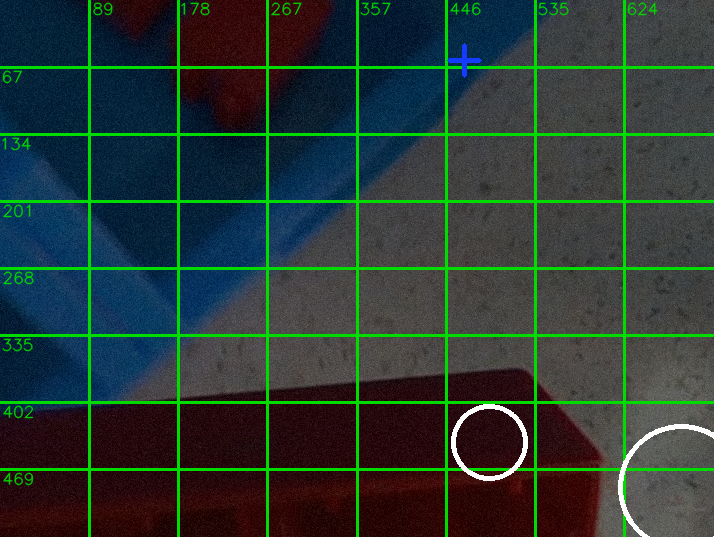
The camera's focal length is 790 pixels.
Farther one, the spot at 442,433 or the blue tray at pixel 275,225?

blue tray at pixel 275,225

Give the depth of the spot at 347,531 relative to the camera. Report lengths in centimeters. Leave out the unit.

7

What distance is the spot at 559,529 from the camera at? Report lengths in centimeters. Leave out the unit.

7

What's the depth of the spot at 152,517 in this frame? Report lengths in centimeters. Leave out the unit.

7

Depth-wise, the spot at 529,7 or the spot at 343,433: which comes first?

spot at 343,433

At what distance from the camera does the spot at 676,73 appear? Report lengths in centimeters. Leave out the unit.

28

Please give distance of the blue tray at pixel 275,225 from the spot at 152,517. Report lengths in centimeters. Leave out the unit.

13

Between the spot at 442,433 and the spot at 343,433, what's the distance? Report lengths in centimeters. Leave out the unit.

1

